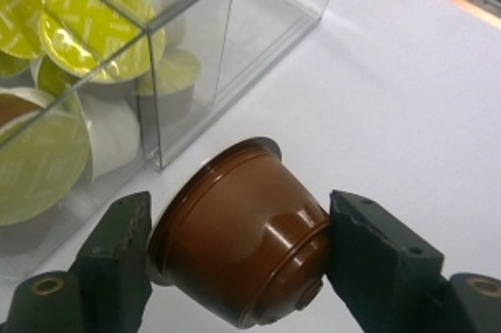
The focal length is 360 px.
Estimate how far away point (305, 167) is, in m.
0.236
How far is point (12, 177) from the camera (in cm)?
13.0
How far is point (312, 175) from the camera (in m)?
0.234
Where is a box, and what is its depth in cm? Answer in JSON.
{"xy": [23, 107], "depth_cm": 13.0}
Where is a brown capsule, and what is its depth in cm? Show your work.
Pixel: (239, 243)
Edges: (190, 179), (287, 313)
Span in pixels = √((287 - 190)² + (313 - 179)²) = 165 px
Real span ≈ 4.1 cm
Depth = focal length × real span / span in pixels = 360 × 4.1 / 165 = 8.9 cm
